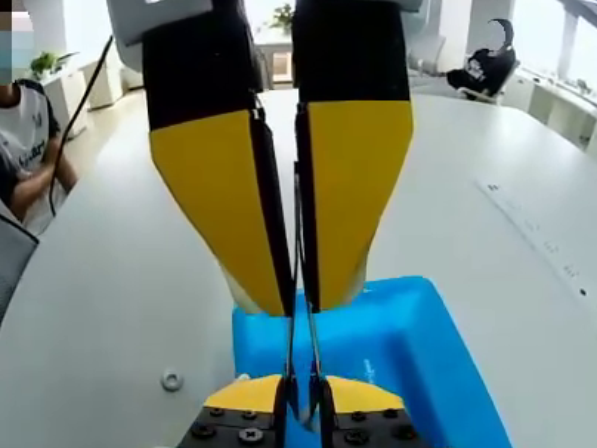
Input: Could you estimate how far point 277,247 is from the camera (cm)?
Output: 6.6 centimetres
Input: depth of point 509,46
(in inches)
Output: 60.0 inches
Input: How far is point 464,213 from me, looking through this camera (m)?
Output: 0.330 metres
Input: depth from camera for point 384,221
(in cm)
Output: 31.5 centimetres
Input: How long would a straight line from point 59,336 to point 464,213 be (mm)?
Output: 429 millimetres
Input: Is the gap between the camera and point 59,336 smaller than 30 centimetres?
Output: yes
